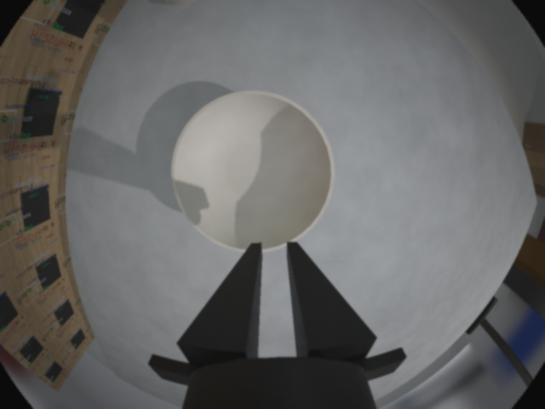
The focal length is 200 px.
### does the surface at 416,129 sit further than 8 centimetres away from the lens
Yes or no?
yes

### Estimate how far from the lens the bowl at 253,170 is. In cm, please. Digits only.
18.7

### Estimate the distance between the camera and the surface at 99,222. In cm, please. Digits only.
21.1

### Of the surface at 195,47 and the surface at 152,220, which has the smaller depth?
surface at 195,47

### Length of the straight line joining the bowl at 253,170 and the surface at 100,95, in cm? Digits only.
24.2

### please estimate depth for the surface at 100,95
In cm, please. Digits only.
15.9

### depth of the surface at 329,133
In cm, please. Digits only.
17.9

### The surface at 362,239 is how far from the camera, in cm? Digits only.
21.2

